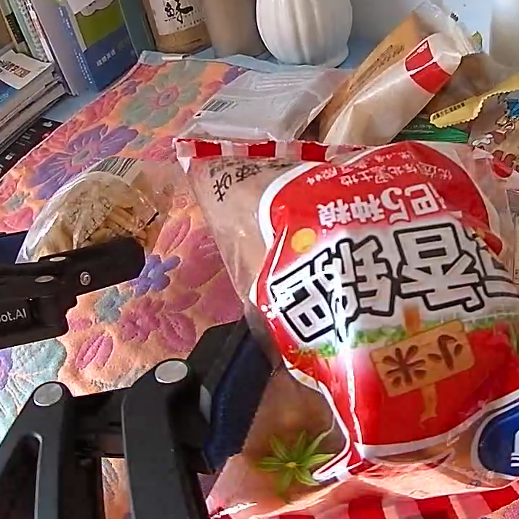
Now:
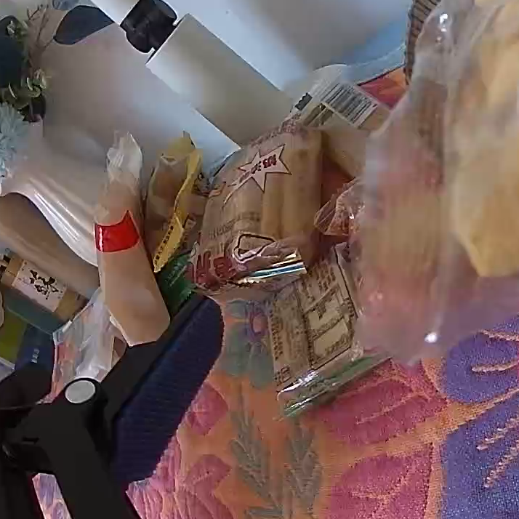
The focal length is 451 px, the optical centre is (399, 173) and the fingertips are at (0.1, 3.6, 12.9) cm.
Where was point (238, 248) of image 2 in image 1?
out of view
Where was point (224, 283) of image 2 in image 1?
[512, 184]
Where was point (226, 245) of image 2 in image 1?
out of view
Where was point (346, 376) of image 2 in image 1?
out of view
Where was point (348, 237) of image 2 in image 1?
out of view
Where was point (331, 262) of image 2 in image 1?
out of view
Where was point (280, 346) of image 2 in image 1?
out of view
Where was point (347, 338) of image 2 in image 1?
out of view
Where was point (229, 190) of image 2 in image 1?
out of view
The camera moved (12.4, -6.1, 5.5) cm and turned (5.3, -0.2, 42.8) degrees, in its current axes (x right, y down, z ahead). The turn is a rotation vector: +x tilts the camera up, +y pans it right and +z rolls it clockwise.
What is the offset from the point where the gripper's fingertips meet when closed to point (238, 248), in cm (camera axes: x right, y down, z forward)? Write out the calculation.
Same point in image 1: out of view, so can't triangulate
Estimated depth ≈ 15.8 cm
Right of the camera ≈ -6.0 cm
Down from the camera ≈ 2.8 cm
Offset = (right, down, depth) − fingertips = (-6.0, 2.8, 15.8) − (0.1, 3.6, 12.9) = (-6.1, -0.8, 2.9) cm
Is that point where the fingertips would close? no
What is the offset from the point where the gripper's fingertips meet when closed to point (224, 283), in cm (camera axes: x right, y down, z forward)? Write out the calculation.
Same point in image 1: (512, 184)
Lens distortion: significant, but it mostly cancels in the depth
Corrected for the turn = (512, 184) rotated by (-5.3, 0.2, -42.8) degrees = (506, 142)
Parallax in x = 506 − 224 = 282 px
Pixels from centre = 506 − 399 = 107 px
Depth = (focal length × move right − pixels from centre × move ahead) ÷ parallax = (451 × 12.4 − 107 × 5.5) ÷ 282 = (5592.4 − 588.5) ÷ 282 = 5003.9 ÷ 282 = 17.7 cm
Right of the camera ≈ -7.4 cm
Down from the camera ≈ 4.7 cm
Offset = (right, down, depth) − fingertips = (-7.4, 4.7, 17.7) − (0.1, 3.6, 12.9) = (-7.5, 1.1, 4.8) cm
Is that point where the fingertips would close? no
